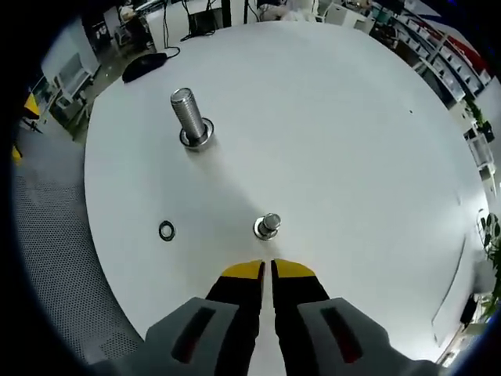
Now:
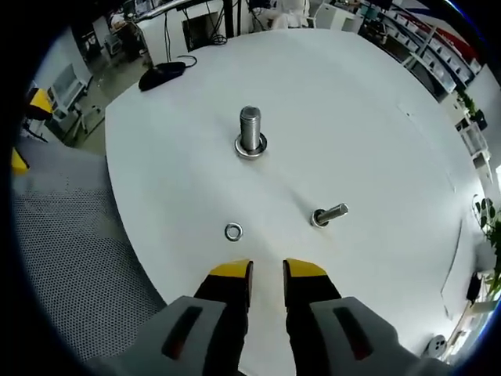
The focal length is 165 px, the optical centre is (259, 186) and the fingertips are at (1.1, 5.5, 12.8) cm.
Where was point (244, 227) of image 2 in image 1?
[177, 226]
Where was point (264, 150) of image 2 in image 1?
[209, 140]
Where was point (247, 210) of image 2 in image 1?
[183, 208]
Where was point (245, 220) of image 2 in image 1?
[180, 220]
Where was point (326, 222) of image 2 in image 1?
[272, 233]
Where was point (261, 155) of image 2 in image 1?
[207, 146]
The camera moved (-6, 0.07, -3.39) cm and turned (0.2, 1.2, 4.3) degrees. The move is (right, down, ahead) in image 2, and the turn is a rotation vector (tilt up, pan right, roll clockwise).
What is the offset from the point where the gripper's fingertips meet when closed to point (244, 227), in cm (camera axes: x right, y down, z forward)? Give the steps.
Match in image 1: (177, 226)
Lens distortion: too large to triangulate
Depth ≈ 17.0 cm
Right of the camera = (x - centre x) * depth / focal length = (244 - 259) * 17.0 / 165 = -1.5 cm
Down from the camera = (y - centre y) * depth / focal length = (227 - 186) * 17.0 / 165 = 4.2 cm
Offset = (right, down, depth) - fingertips = (-1.5, 4.2, 17.0) - (1.1, 5.5, 12.8) = (-2.6, -1.3, 4.2) cm
Between the fingers? no
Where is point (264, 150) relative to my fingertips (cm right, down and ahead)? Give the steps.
Match in image 1: (209, 140)
Lens distortion: small
Without the rotation = (209, 140) rotated by (-0.2, -1.2, -4.3) degrees = (202, 144)
Disparity in x = 202 - 264 = -62 px
Pixels from centre = 202 - 259 = -57 px
Depth = (focal length * move right - pixels from centre * move ahead) / disparity = (165 * (-6) - (-57) * (-3.39)) / (-62) = (-990 - 193.23) / (-62) = -1183.23 / (-62) = 19.1 cm
Right of the camera = (x - centre x) * depth / focal length = (264 - 259) * 19.1 / 165 = 0.6 cm
Down from the camera = (y - centre y) * depth / focal length = (150 - 186) * 19.1 / 165 = -4.2 cm
Offset = (right, down, depth) - fingertips = (0.6, -4.2, 19.1) - (1.1, 5.5, 12.8) = (-0.5, -9.7, 6.3) cm
Between the fingers? no
